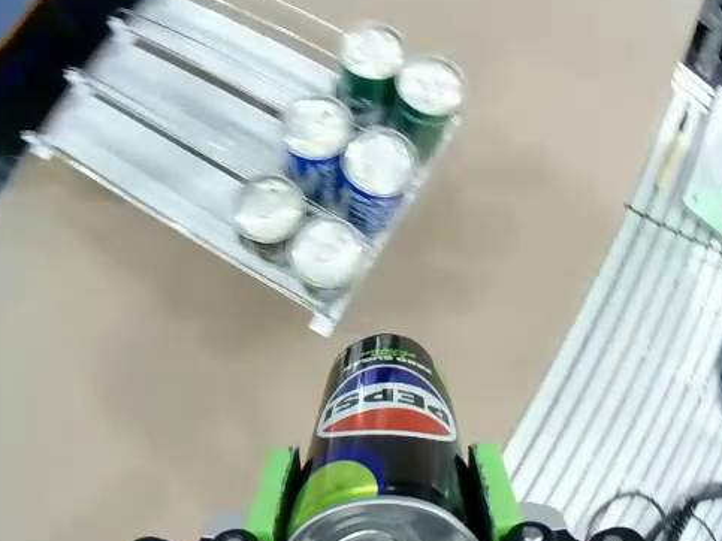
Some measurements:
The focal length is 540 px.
3D distance between the white dispenser located at x=153, y=84 and the black cola can located at x=384, y=465: 52.4 centimetres.
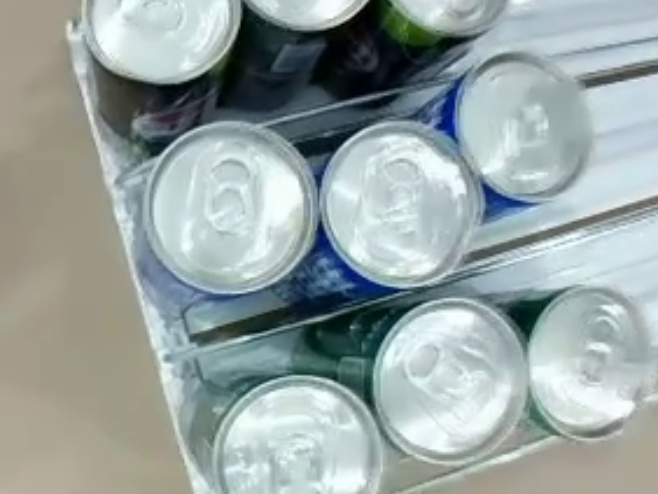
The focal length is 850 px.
3D distance between the silver can tops located at x=397, y=203 and the spot at x=64, y=306: 18.2 centimetres.
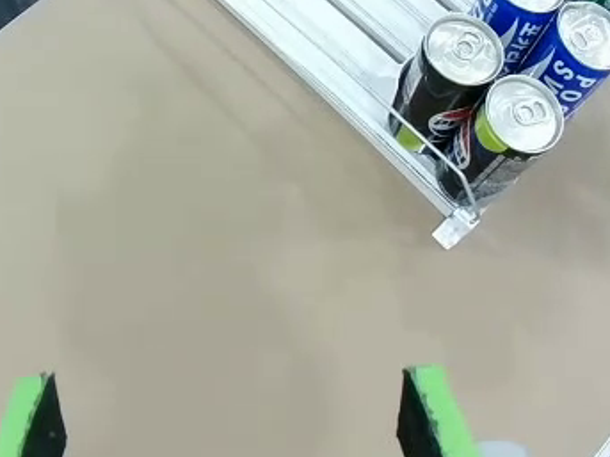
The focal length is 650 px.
3D distance between the spot at x=264, y=187 and the cans located at x=523, y=45: 21.6 centimetres.
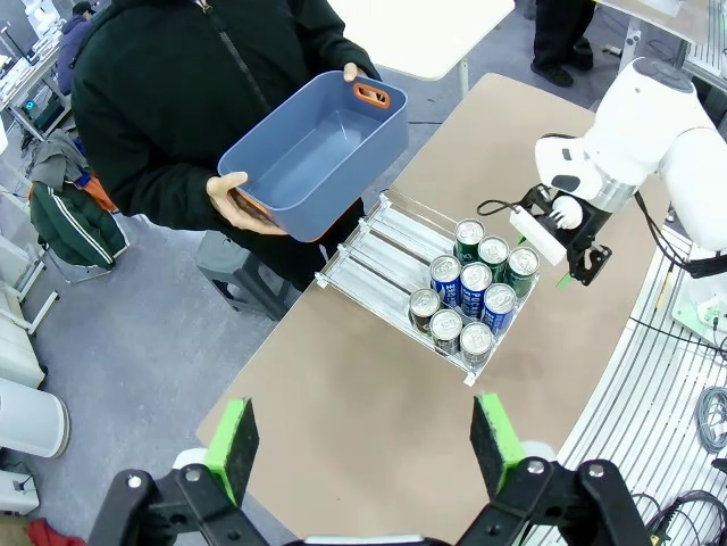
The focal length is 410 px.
3D distance between the spot at x=74, y=333 and the tub located at x=318, y=148: 230.5 centimetres.
